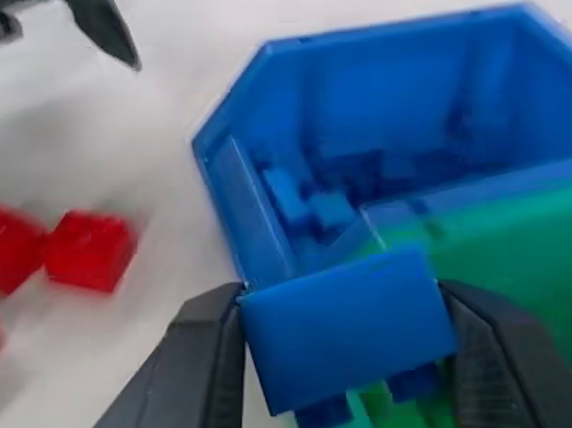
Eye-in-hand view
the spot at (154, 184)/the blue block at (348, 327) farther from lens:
The spot at (154, 184).
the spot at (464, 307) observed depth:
9cm.
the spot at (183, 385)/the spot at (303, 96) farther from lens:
The spot at (303, 96).
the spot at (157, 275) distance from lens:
27cm.
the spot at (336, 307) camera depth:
9cm.
